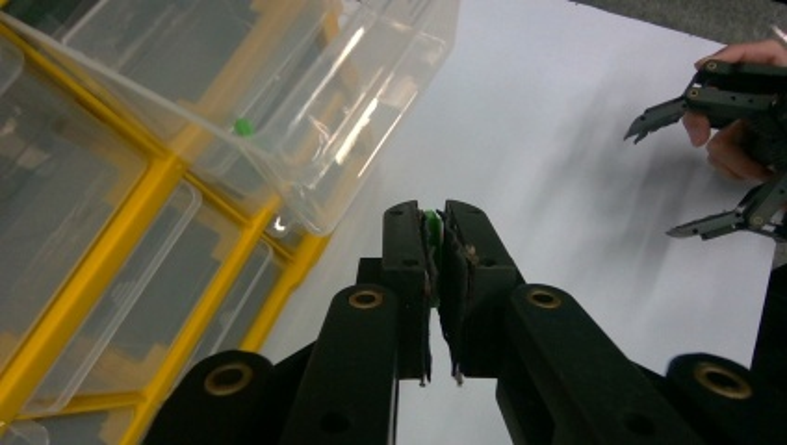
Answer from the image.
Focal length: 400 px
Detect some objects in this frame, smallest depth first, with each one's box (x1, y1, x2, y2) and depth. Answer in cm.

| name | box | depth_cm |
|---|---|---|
| clear plastic drawer | [0, 41, 147, 369] | 14.8 |
| clear plastic drawer | [24, 182, 202, 415] | 18.0 |

